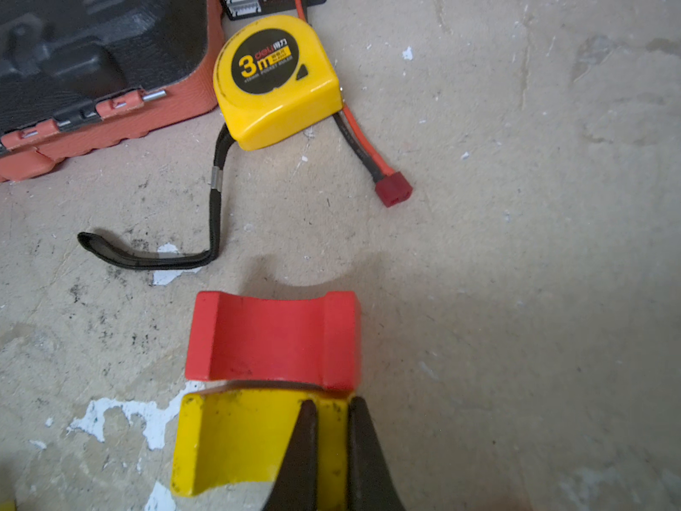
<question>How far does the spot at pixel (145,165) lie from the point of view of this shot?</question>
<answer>0.166 m</answer>
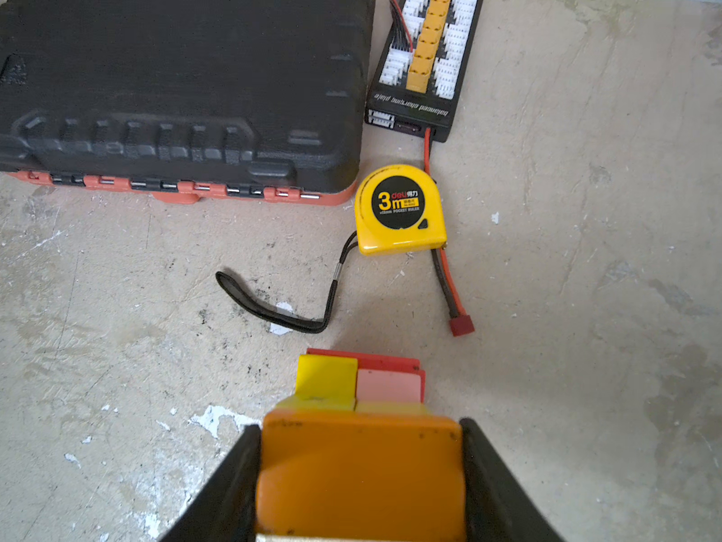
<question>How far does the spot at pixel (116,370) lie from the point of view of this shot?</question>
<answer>0.202 m</answer>
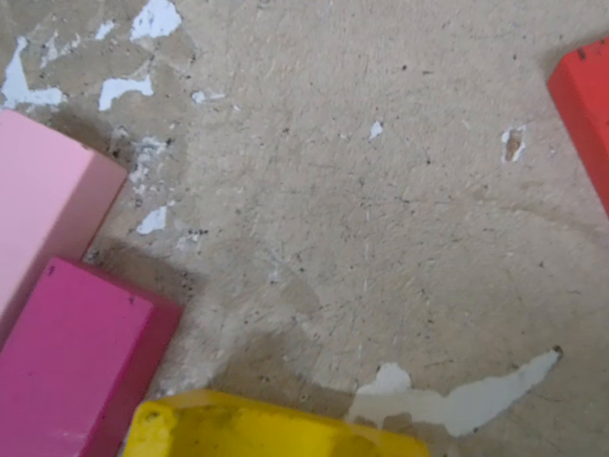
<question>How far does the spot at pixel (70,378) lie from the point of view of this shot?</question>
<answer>0.116 m</answer>
